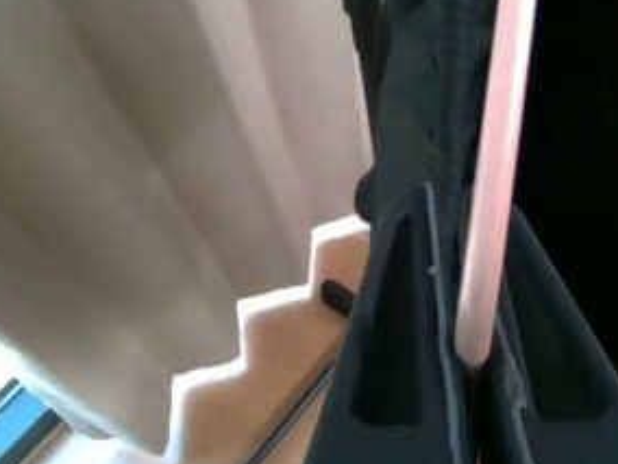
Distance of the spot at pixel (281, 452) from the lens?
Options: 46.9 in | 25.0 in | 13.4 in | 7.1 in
46.9 in

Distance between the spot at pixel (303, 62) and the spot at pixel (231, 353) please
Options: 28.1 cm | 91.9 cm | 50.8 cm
50.8 cm

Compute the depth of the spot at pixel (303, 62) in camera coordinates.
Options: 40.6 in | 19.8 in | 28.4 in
40.6 in

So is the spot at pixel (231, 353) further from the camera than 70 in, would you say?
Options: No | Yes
No

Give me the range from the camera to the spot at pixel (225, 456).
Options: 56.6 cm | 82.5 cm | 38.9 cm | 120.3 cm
120.3 cm

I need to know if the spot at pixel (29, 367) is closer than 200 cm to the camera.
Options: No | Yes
Yes

